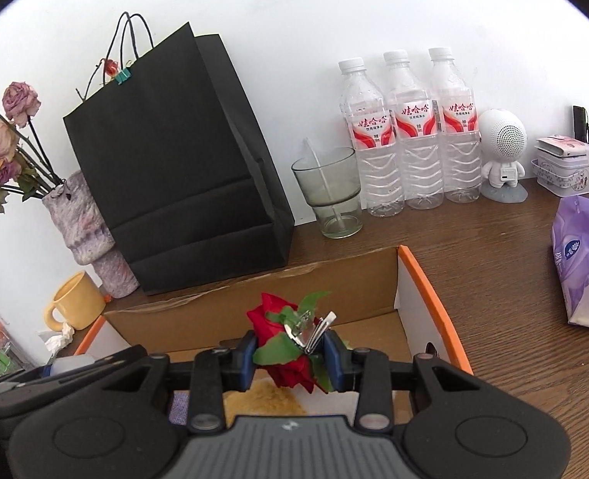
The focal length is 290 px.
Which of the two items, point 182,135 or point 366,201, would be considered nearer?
point 182,135

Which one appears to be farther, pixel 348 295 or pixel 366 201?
pixel 366 201

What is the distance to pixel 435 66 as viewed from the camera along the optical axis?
0.302 meters

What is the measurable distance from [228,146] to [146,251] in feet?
0.697

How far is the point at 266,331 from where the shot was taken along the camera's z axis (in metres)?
0.127

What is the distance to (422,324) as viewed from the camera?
0.562 ft

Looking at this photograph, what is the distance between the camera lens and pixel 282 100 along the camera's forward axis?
37.9cm

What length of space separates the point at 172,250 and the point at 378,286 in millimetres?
291

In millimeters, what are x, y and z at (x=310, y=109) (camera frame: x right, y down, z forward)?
(22, -188, 383)

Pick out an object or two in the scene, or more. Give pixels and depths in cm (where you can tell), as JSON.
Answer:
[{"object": "glass", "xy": [329, 192]}, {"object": "red fabric rose hair clip", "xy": [286, 338], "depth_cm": 12.3}, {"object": "purple pack", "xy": [577, 257]}, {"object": "tin", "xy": [564, 165]}]

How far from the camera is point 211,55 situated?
0.279 m

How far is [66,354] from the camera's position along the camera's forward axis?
36.2cm

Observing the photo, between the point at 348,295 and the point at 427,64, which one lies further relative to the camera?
the point at 427,64

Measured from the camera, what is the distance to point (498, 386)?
15.1 centimetres

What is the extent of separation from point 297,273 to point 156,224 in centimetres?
24.3

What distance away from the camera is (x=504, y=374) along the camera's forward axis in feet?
0.511

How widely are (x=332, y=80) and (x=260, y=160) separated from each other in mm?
155

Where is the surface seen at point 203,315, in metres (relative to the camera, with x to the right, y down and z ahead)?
(-0.088, 0.072, 0.260)
